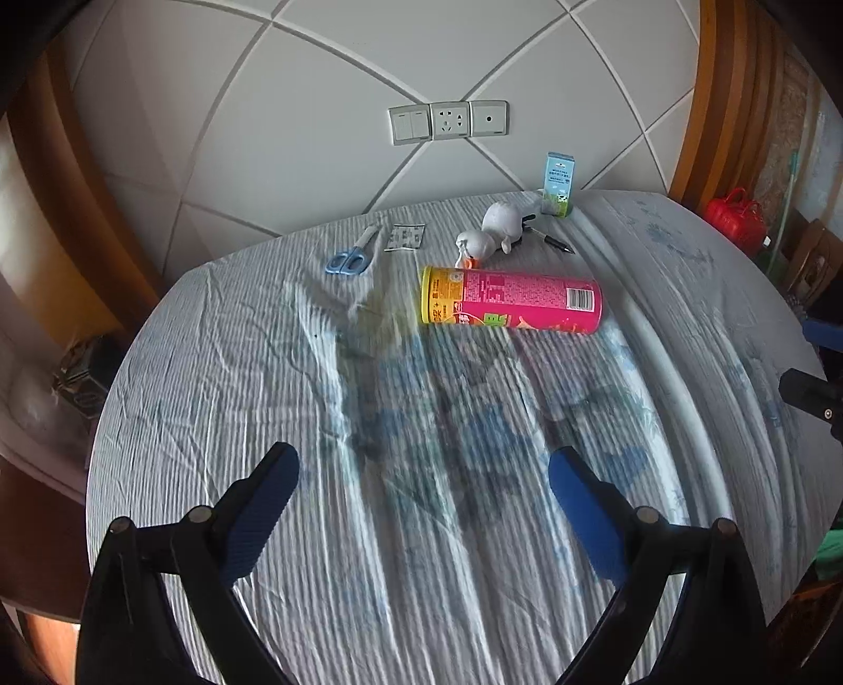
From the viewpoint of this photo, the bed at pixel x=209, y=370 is 390 millimetres away.
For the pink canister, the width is 61 millimetres.
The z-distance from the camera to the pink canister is 342 millimetres.
